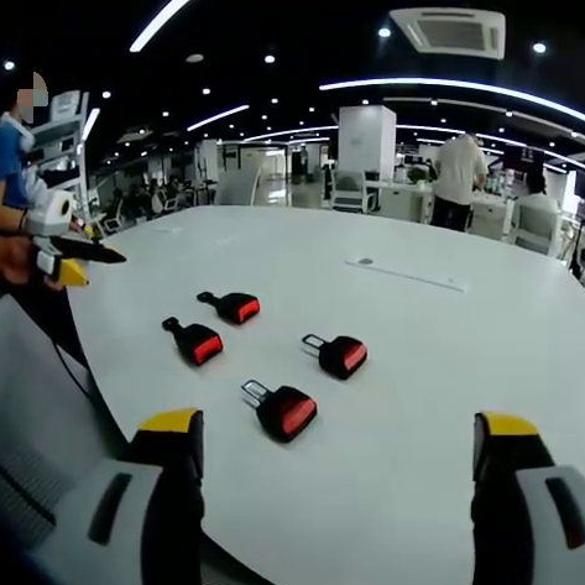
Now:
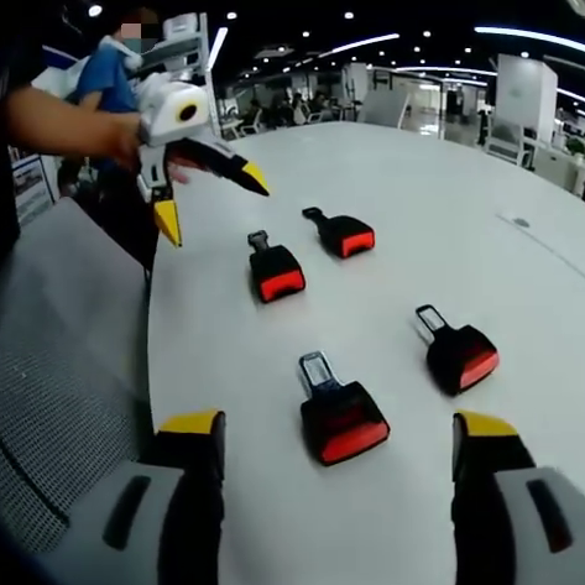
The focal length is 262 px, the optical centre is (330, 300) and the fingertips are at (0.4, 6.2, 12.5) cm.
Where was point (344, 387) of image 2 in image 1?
[277, 390]
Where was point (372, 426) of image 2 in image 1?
[306, 402]
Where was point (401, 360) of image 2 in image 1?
[304, 370]
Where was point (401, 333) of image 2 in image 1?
[297, 356]
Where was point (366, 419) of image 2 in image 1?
[300, 400]
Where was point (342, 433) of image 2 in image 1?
[289, 411]
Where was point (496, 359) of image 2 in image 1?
[365, 348]
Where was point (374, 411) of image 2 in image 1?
[302, 395]
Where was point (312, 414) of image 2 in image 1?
[265, 411]
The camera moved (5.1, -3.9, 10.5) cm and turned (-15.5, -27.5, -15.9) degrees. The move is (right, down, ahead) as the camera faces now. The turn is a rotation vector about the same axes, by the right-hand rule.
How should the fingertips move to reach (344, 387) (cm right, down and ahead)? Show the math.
In image 1: (277, 390)
Lens distortion: small
Without the rotation = (277, 390) rotated by (15.5, 27.5, 15.9) degrees = (392, 316)
Disparity in y = 316 - 387 = -71 px
Pixels from centre = 316 - 300 = 16 px
Depth = (focal length * move down - pixels from centre * move ahead) / disparity = (262 * (-3.9) - 16 * 10.5) / (-71) = (-1021.8 - 168) / (-71) = -1189.8 / (-71) = 16.8 cm
Right of the camera: about 1.0 cm
Down from the camera: about 5.8 cm
Offset = (right, down, depth) - fingertips = (1.0, 5.8, 16.8) - (0.4, 6.2, 12.5) = (0.6, -0.4, 4.3) cm
Between the fingers? no
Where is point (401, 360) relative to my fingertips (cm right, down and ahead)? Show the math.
In image 1: (304, 370)
Lens distortion: small
Without the rotation = (304, 370) rotated by (15.5, 27.5, 15.9) degrees = (423, 307)
Disparity in y = 307 - 360 = -53 px
Pixels from centre = 307 - 300 = 7 px
Depth = (focal length * move down - pixels from centre * move ahead) / disparity = (262 * (-3.9) - 7 * 10.5) / (-53) = (-1021.8 - 73.5) / (-53) = -1095.3 / (-53) = 20.7 cm
Right of the camera: about 5.9 cm
Down from the camera: about 5.0 cm
Offset = (right, down, depth) - fingertips = (5.9, 5.0, 20.7) - (0.4, 6.2, 12.5) = (5.5, -1.2, 8.2) cm
Between the fingers? no
